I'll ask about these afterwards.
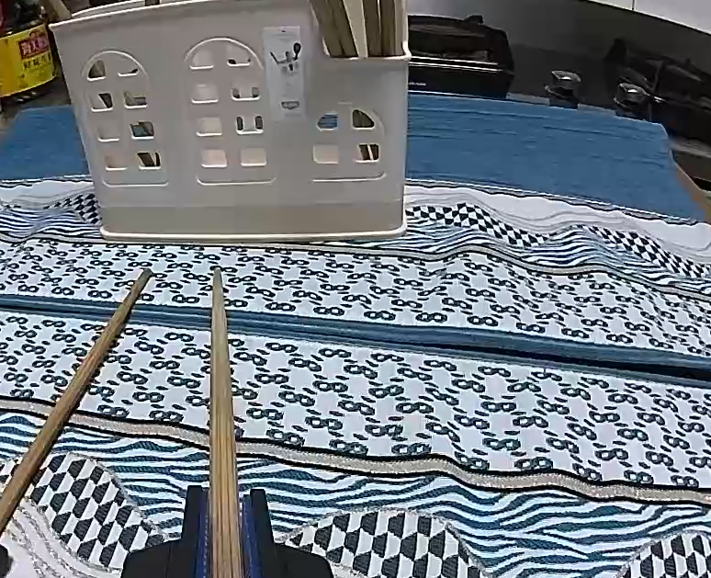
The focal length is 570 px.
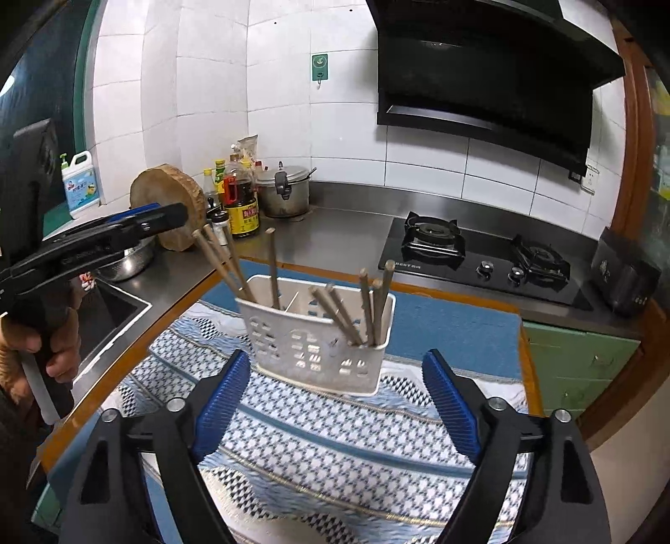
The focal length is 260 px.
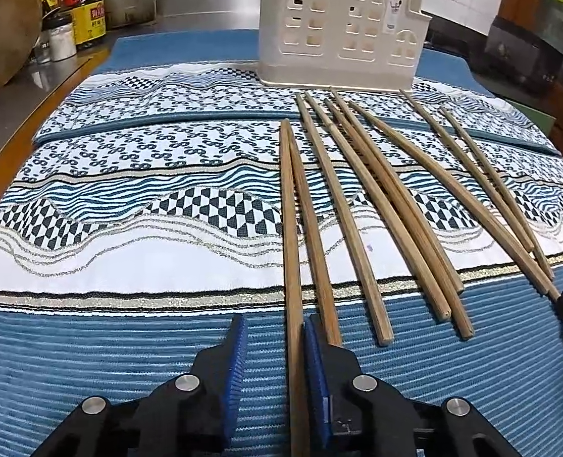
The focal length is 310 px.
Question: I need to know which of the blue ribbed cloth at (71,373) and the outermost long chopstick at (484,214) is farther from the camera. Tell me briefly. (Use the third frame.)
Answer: The outermost long chopstick sits farther back.

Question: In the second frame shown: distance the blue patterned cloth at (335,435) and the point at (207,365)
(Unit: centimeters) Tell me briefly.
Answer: Looks like 24.0 centimeters.

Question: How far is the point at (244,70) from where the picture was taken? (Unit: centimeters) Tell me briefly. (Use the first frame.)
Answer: That's 27.4 centimeters.

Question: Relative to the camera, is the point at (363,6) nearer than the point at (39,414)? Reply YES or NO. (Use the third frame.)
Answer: NO

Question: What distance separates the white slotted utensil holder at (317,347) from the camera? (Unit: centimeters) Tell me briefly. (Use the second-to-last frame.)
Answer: Somewhere near 30.8 centimeters.

